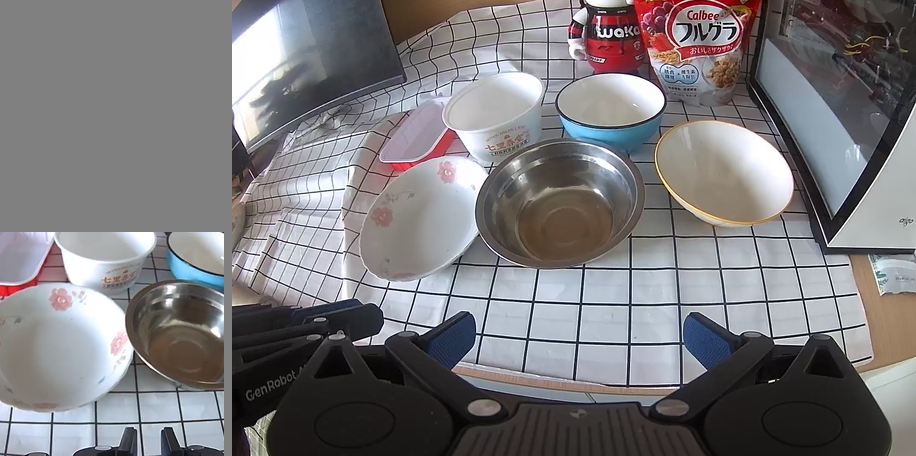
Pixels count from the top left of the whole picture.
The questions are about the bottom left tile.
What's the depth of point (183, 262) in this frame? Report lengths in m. 0.393 metres
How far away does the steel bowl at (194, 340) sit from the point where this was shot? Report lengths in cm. 39.8 centimetres
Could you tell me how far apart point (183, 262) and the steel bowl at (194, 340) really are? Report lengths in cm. 10.8 centimetres
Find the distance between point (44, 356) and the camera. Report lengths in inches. 14.2 inches
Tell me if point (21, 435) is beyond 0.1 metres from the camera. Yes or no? yes
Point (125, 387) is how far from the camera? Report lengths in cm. 34.6 centimetres
